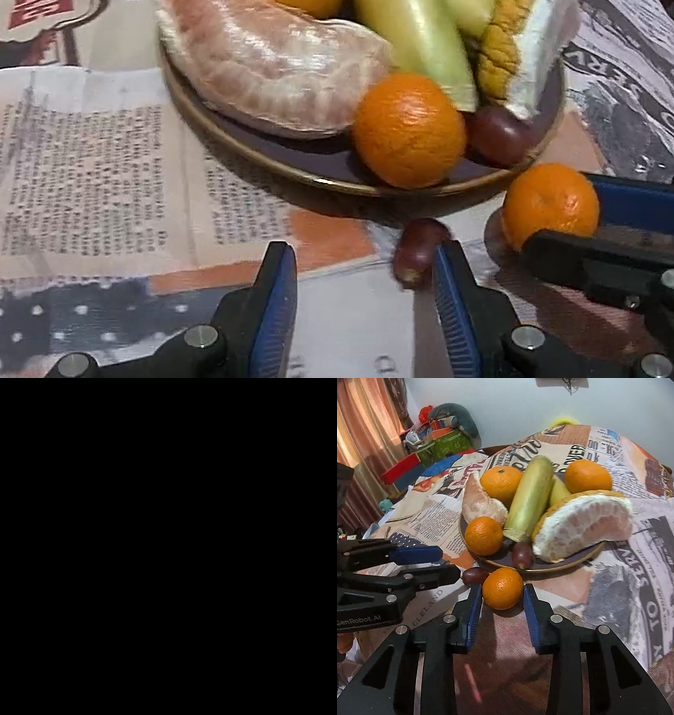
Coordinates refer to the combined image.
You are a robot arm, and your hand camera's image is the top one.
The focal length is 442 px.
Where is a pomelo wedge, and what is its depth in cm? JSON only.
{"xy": [524, 40], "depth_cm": 16.2}
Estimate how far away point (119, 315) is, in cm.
11.2
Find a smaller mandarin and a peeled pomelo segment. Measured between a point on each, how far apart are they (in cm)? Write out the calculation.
Smaller mandarin: pixel (409, 129), depth ~ 12.9 cm
Peeled pomelo segment: pixel (270, 69), depth ~ 14.5 cm
Difference in the image plane ~ 5.0 cm
Depth difference = 14.5 - 12.9 = 1.6 cm
Straight-line distance = sqrt(difference in the image plane**2 + depth difference**2) = sqrt(5.0**2 + 1.6**2) = 5.2 cm
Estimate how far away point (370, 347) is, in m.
0.13
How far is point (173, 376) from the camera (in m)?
0.06
